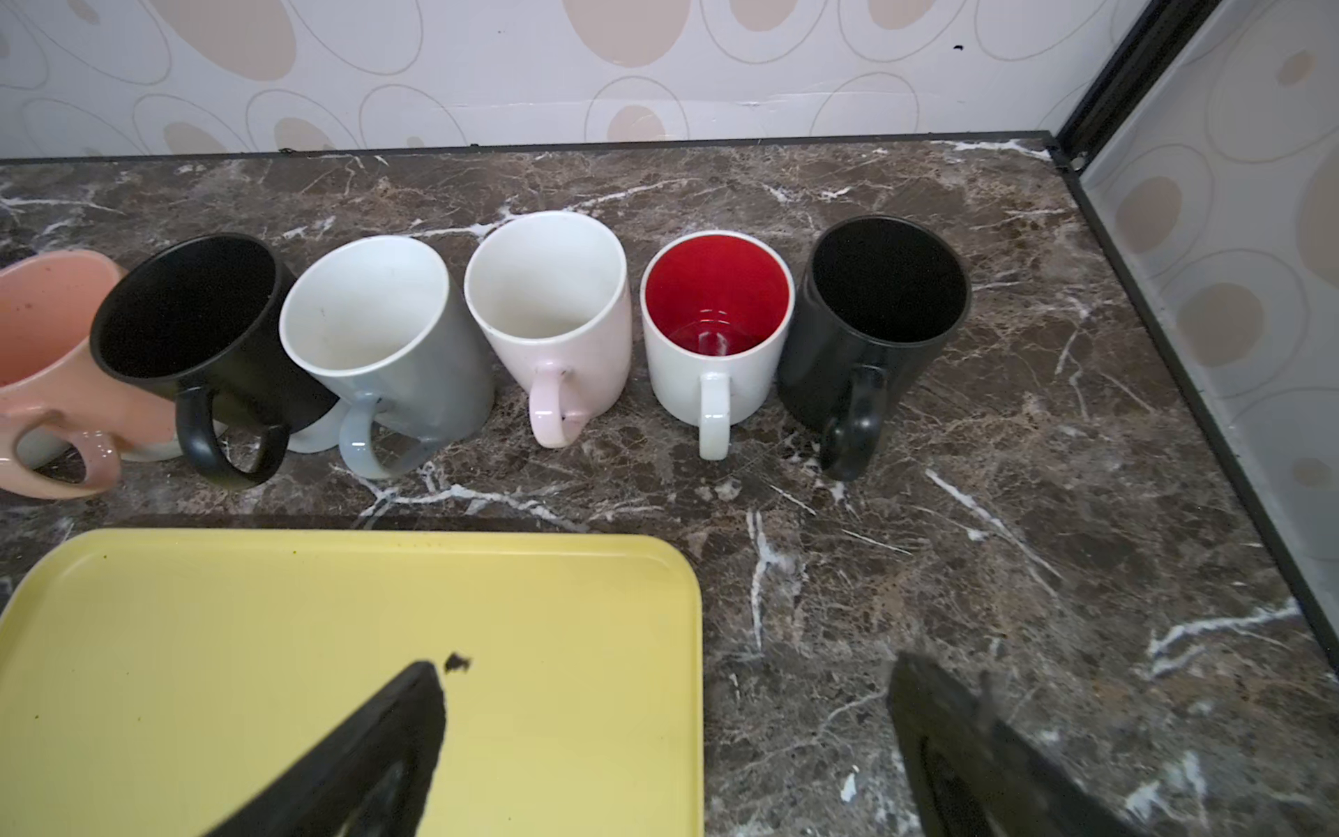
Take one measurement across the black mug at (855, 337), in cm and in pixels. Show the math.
Physical span ≈ 7.0 cm
Edge pixels: (797, 299), (916, 377)
Apparent span = sqrt((916 - 797)^2 + (377 - 299)^2) = 142 px
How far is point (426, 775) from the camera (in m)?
0.089
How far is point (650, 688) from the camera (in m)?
0.239
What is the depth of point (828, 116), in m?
0.454
